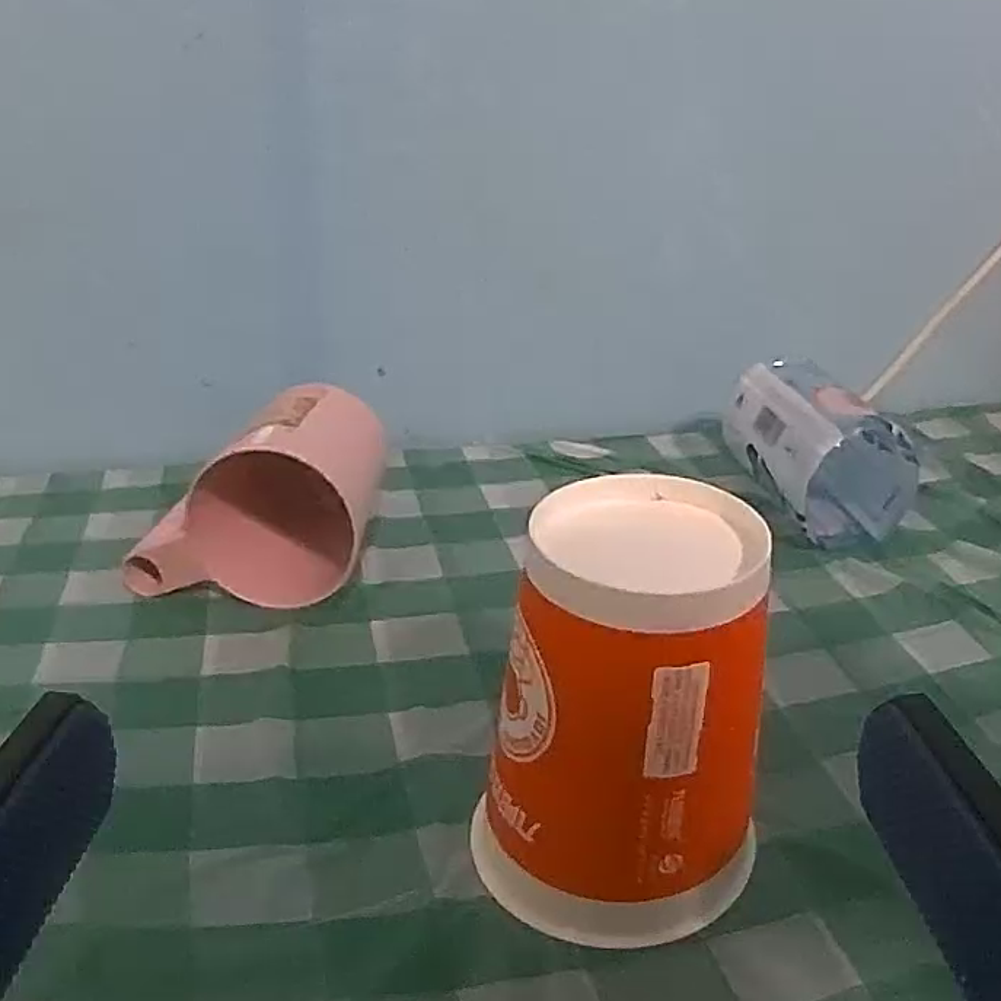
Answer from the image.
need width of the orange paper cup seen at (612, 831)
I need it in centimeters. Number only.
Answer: 6.6
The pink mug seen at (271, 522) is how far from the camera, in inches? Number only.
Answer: 15.9
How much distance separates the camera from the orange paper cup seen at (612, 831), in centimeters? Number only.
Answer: 20.8
